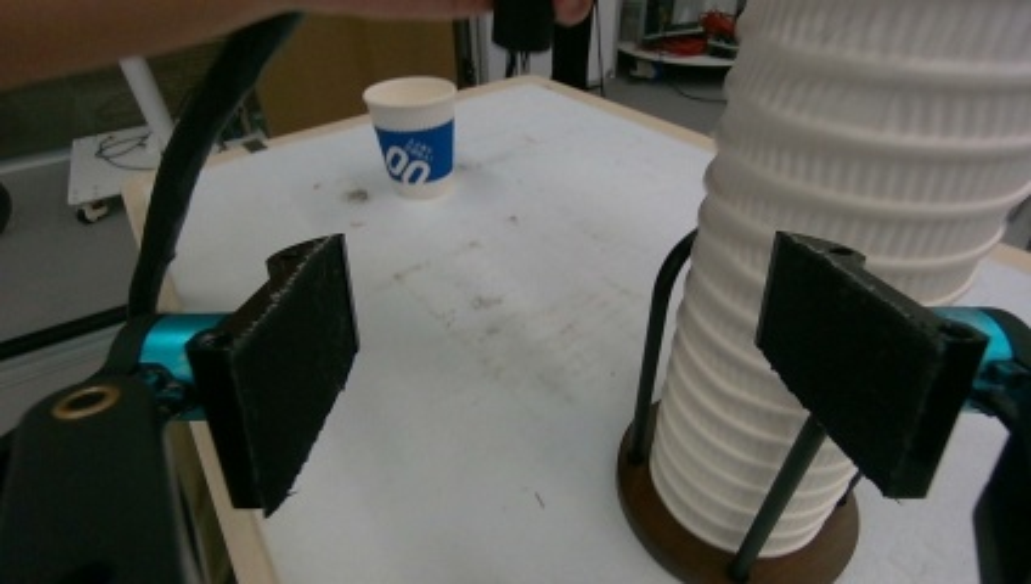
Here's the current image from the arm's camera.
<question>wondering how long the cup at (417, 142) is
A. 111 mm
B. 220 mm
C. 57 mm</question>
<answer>A</answer>
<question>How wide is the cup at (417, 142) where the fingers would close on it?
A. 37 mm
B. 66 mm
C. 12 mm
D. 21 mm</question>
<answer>B</answer>
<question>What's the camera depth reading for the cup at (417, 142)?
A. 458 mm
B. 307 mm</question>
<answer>A</answer>
